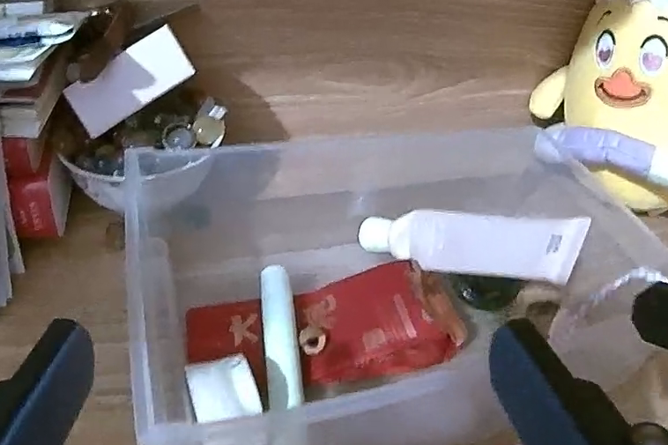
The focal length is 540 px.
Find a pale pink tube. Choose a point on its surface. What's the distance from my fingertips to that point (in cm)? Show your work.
Where the fingertips would meet: at (290, 318), depth ≈ 13.1 cm
Pale pink tube: at (478, 244), depth ≈ 25.0 cm
Forward = object depth - fingertip depth = 25.0 - 13.1 = 11.9 cm
Right of the fingertips ≈ 9.1 cm
Down from the fingertips ≈ -0.2 cm
Total distance = √(forward² + right² + down²) = √(11.9² + 9.1² + (-0.2)²) = 15.0 cm
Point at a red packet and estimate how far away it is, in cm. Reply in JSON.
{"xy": [364, 323], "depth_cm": 25.3}
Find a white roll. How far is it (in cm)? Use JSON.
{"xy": [223, 388], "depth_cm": 19.9}
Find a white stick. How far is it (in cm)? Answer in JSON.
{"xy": [280, 359], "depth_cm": 23.6}
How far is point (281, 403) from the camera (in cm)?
21.9
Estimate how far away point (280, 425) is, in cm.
15.4
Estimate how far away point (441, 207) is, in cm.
34.6
